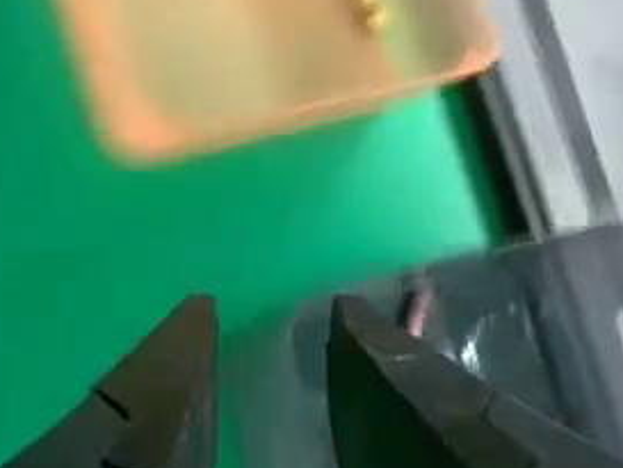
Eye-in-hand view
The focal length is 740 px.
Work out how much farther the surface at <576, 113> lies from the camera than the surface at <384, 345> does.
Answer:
164.5 cm
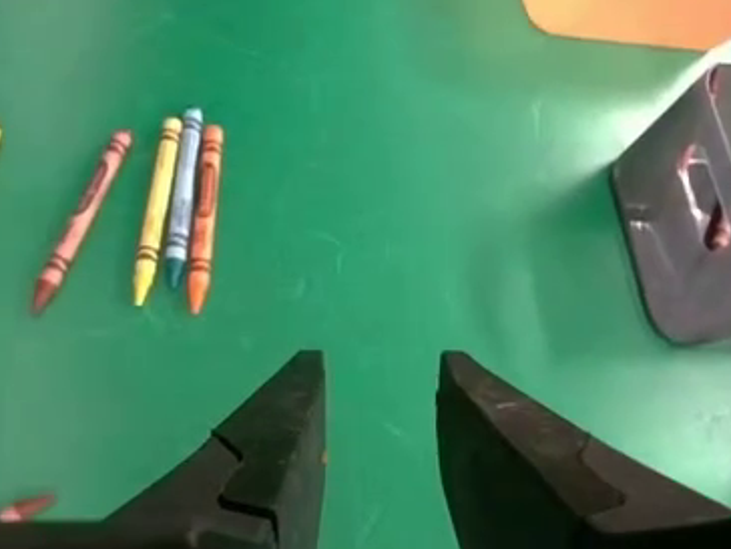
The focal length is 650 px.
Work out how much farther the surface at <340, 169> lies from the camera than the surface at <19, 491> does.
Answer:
10.3 cm
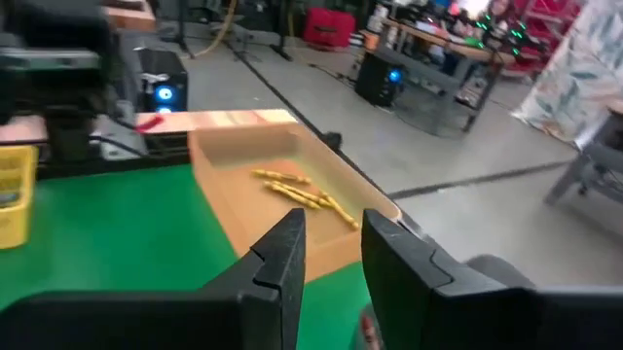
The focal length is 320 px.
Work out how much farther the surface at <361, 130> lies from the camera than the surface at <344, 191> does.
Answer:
233.4 cm
